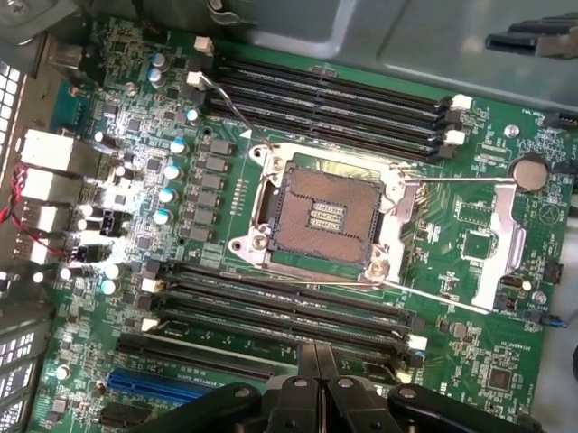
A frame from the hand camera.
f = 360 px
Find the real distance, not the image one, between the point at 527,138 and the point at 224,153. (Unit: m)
Straight line: 0.183 metres.

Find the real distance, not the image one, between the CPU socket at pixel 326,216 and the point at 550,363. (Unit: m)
Straight line: 0.161 metres.

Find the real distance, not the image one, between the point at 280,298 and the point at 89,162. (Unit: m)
Straight line: 0.134 metres.

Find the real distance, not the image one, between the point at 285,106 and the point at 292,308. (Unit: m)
Straight line: 0.118 metres.

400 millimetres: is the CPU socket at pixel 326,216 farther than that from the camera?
No.

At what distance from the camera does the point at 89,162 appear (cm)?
Roughly 20.2 centimetres from the viewpoint.

